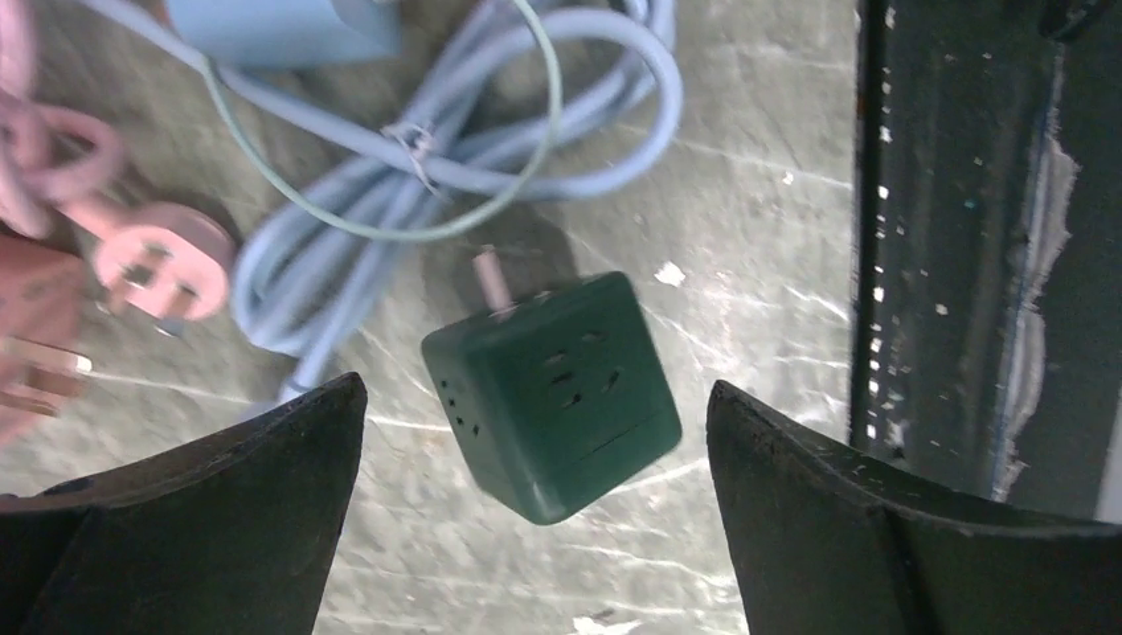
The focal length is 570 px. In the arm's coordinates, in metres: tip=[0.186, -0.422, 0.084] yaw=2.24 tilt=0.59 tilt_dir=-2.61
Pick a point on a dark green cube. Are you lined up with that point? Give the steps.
Dark green cube: pixel (547, 373)
Going straight down, the gripper lands at: (534, 370)
Error right in the image ≈ 0.004 m
Error up in the image ≈ -0.002 m
Image right, in the arm's axes = (cos(yaw), sin(yaw)) = (cos(2.24), sin(2.24)) = (-0.620, 0.784)
Image up, in the arm's axes = (-sin(yaw), cos(yaw)) = (-0.784, -0.620)
Move = error right × image right + error up × image up = 0.004 × (-0.620, 0.784) + (-0.002) × (-0.784, -0.620) = (-0.001, 0.004) m
Target = tip + move = (0.186, -0.422) + (-0.001, 0.004) = (0.185, -0.418) m
Distance to move = √((-0.001)² + 0.004²) = 0.004 m
Lined up (within 0.02 m)? 0.004 < 0.02, so yes
